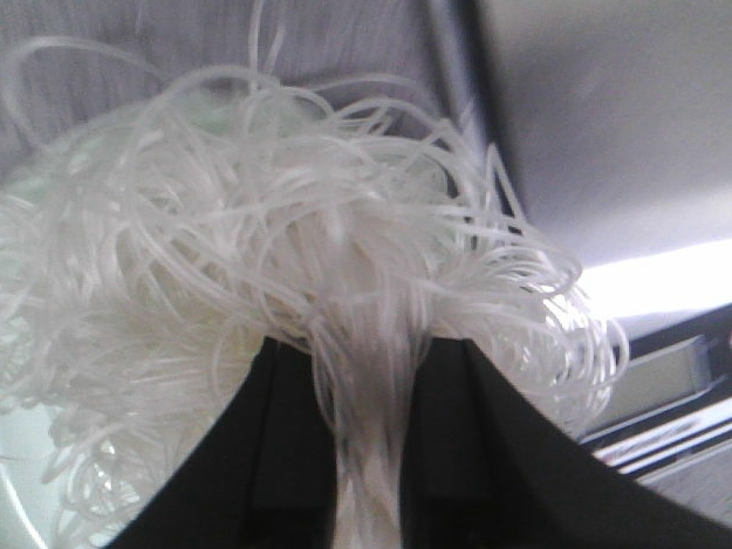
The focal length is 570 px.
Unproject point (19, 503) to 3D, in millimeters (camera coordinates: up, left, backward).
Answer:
(-73, 111, -189)

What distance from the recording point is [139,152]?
0.550ft

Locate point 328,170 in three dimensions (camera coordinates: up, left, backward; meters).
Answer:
(0.028, 0.010, -0.150)

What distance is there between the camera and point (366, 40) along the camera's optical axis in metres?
0.20

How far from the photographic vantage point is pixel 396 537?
0.11 m

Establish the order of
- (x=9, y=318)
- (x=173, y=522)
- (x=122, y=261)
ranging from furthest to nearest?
(x=9, y=318) → (x=122, y=261) → (x=173, y=522)

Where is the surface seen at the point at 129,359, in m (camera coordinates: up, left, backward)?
(-0.023, 0.064, -0.157)

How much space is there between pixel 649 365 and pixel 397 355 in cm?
15.0

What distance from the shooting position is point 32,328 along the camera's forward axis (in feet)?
0.56

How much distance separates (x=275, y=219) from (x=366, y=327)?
41mm

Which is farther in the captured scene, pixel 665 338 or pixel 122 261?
pixel 665 338

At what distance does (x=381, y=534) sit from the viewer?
112 mm

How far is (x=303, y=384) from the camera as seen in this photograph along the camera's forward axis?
0.324 ft

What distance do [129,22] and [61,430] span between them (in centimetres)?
13.5

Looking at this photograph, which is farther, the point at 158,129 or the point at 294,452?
the point at 158,129

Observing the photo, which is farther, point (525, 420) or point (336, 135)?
point (336, 135)

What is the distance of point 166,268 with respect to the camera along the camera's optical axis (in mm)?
144

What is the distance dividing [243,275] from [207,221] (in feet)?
0.07

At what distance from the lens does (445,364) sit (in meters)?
0.10

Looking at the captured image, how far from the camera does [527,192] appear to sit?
19.2cm

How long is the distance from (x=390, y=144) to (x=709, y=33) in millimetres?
123

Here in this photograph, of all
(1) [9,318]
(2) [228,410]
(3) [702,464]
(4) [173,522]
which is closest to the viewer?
(4) [173,522]

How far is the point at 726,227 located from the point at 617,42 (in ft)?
0.26
